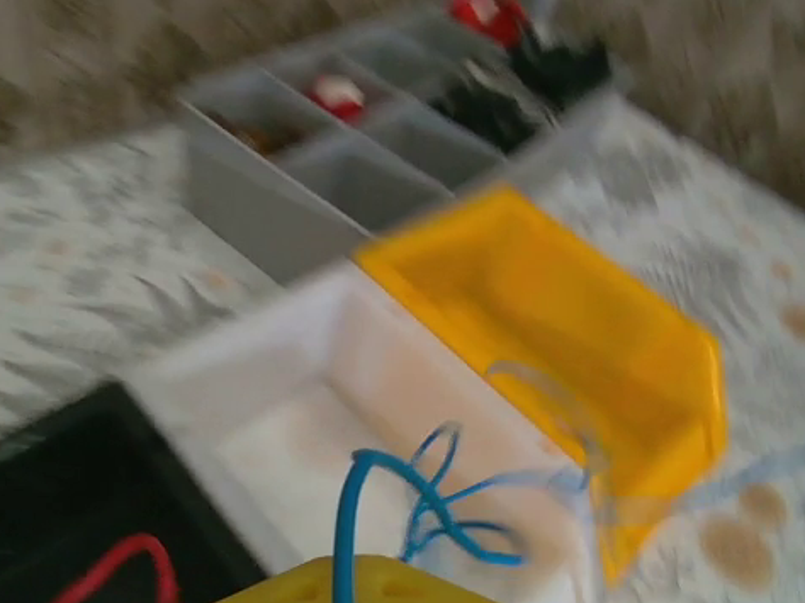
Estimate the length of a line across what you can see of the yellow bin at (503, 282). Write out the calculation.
Physical size ≈ 18.1 cm
Opposite edges: (461, 206), (685, 490)
Size in pixels = √((685 - 461)² + (490 - 206)²) = 362 px
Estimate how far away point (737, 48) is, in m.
0.59
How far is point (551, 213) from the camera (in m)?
0.50
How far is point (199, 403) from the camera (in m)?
0.28
